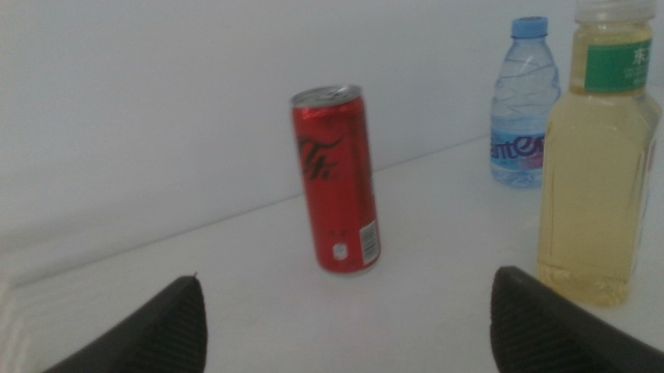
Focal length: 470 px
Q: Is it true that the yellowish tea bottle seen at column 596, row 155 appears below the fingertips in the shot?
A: No.
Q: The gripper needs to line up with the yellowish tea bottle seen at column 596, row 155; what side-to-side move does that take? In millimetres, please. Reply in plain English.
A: The lateral move that lines the hand up with the yellowish tea bottle seen at column 596, row 155 is 151 millimetres right.
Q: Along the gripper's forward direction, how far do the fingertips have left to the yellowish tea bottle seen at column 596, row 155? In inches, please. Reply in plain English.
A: The yellowish tea bottle seen at column 596, row 155 lies ahead of the gripper tips, along the gripper axis, by 6.4 inches.
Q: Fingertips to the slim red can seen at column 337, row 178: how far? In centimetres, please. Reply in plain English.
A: The slim red can seen at column 337, row 178 sits 22.3 centimetres from the gripper's fingertips.
